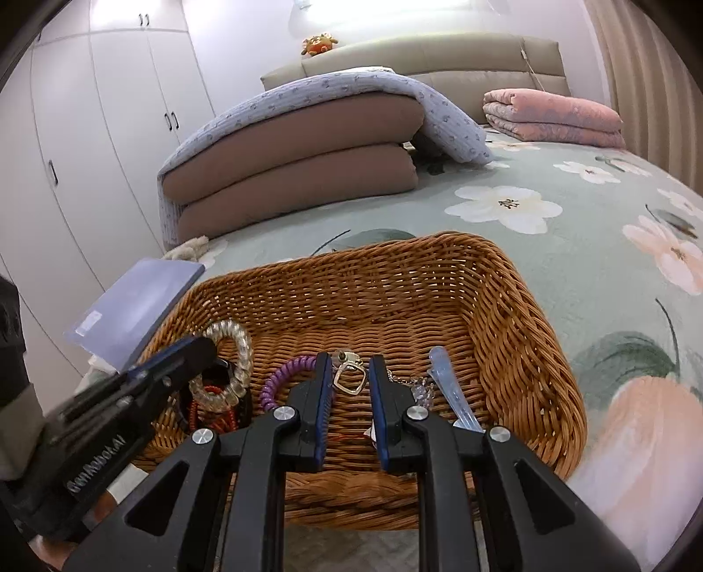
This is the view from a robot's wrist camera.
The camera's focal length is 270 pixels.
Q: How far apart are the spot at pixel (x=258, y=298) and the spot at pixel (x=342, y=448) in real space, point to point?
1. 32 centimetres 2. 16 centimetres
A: 2. 16 centimetres
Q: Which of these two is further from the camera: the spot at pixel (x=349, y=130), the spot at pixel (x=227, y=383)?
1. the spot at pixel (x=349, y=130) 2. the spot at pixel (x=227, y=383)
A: 1. the spot at pixel (x=349, y=130)
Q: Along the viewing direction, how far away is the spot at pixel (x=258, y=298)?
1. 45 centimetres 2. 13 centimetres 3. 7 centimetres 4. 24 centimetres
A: 4. 24 centimetres
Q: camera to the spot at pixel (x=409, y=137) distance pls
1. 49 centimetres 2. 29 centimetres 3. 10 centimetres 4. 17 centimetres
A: 1. 49 centimetres
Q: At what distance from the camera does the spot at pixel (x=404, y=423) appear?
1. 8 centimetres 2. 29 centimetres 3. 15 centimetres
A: 1. 8 centimetres
